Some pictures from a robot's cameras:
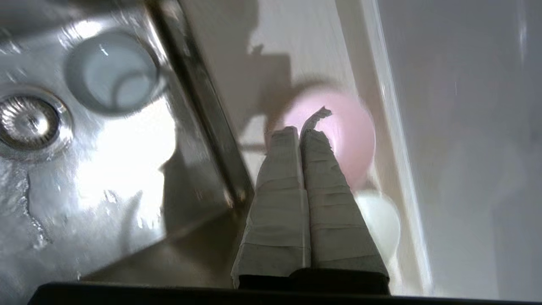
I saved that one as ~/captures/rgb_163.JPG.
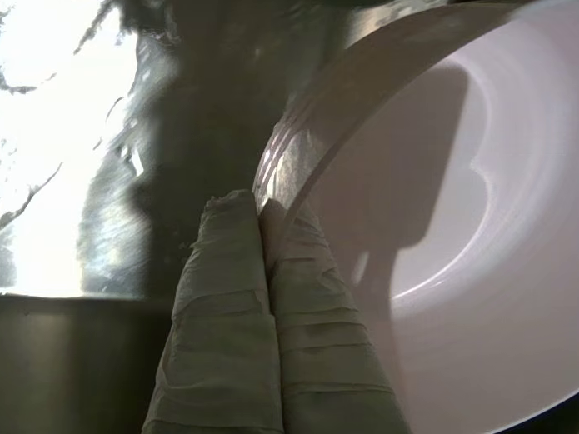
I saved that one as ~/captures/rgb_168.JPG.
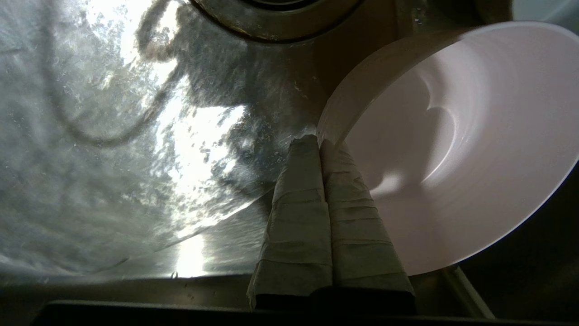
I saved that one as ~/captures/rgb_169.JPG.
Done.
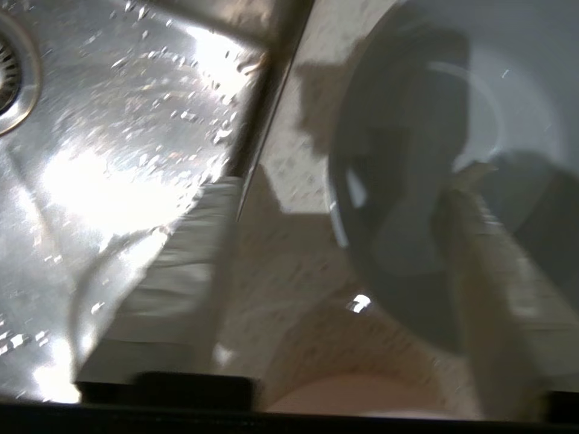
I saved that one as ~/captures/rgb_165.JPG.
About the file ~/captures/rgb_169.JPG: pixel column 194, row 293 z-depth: 0.273 m.
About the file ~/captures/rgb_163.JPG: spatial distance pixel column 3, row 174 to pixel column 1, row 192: 0.028 m.
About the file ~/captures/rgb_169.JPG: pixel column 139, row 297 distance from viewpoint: 0.268 m.
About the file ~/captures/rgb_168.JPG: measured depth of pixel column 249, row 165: 0.386 m.
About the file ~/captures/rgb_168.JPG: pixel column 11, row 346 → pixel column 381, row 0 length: 0.329 m.
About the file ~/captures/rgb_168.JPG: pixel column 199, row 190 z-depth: 0.382 m.
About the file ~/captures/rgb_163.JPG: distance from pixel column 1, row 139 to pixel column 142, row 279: 0.299 m.
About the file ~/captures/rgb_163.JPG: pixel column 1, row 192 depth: 0.405 m.
